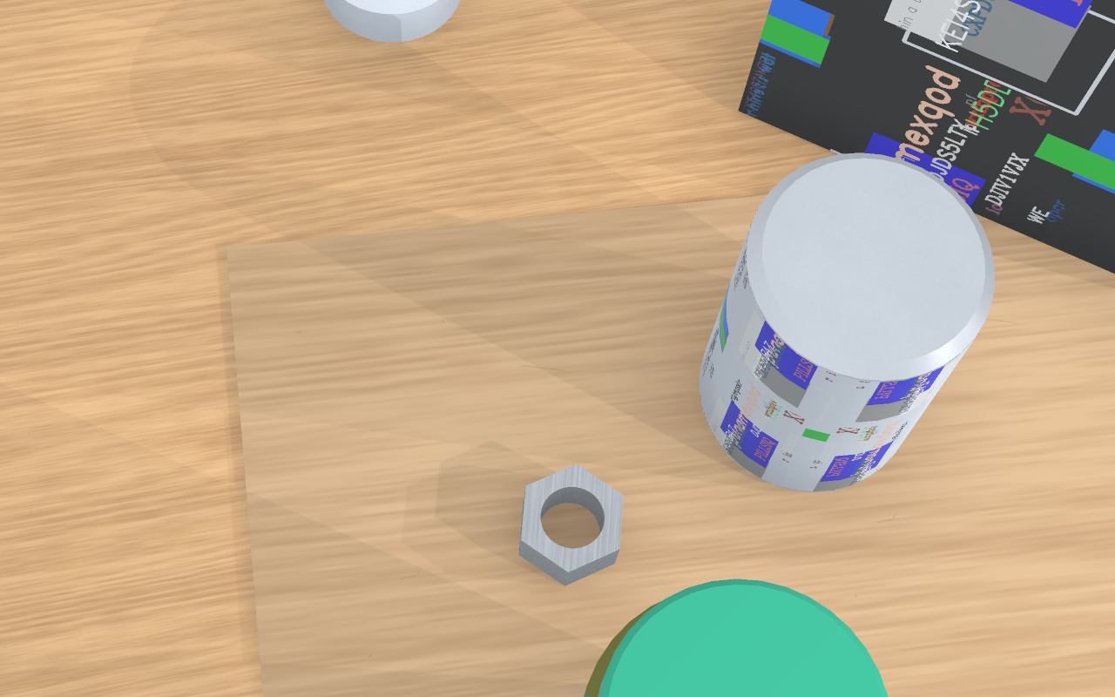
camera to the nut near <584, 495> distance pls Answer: ~0.615 m
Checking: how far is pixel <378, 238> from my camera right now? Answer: ~0.659 m
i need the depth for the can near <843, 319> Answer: ~0.537 m
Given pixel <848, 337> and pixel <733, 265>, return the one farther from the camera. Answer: pixel <733, 265>
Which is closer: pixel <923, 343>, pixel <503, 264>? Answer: pixel <923, 343>
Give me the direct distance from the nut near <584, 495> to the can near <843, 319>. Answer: ~0.122 m
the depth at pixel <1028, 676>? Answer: ~0.613 m
